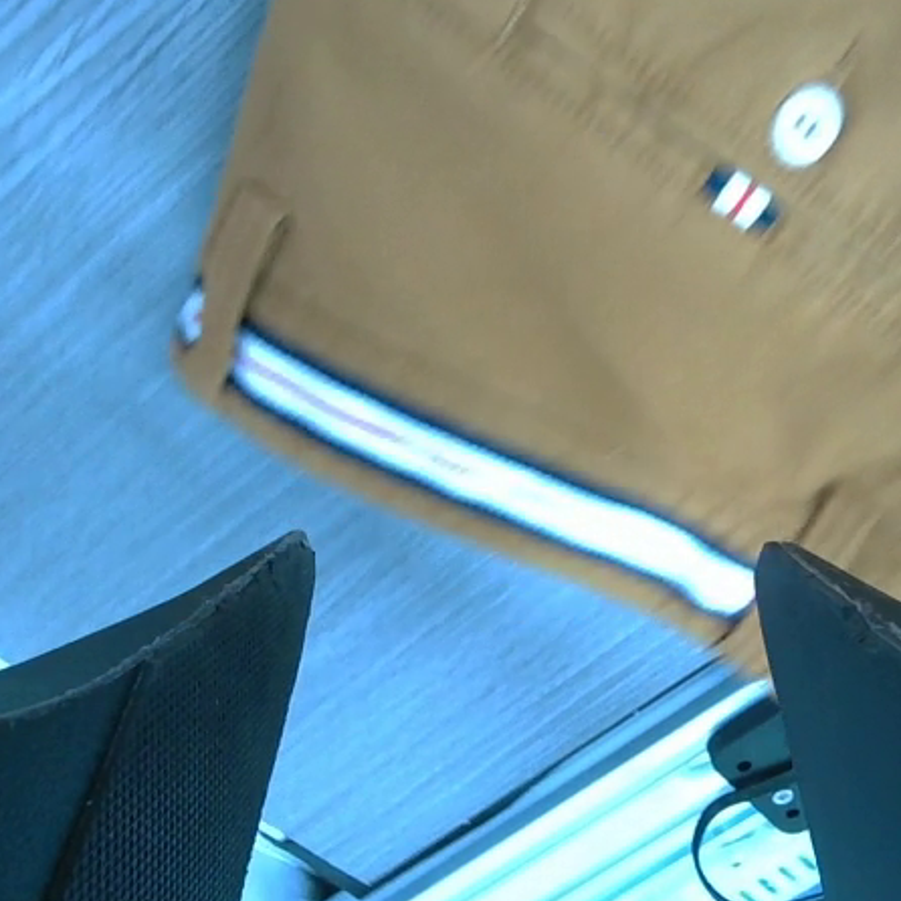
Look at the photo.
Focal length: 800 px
<question>Measure the gap from the fingertips to the striped waistband @ <497, 485>. [m] Answer in a sentence.</question>
<answer>The Euclidean distance from the gripper fingertips to the striped waistband @ <497, 485> is 0.095 meters.</answer>
<question>What forward advance puts the fingertips level with the white button @ <807, 124> (m)? Answer in a sentence.</question>
<answer>Moving straight along its axis, the tool tip reaches the level of the white button @ <807, 124> after 0.118 meters.</answer>
<question>On which side, left or right, of the fingers is the white button @ <807, 124>? Answer in a sentence.</question>
<answer>To line up with the white button @ <807, 124>, the gripper must shift right.</answer>
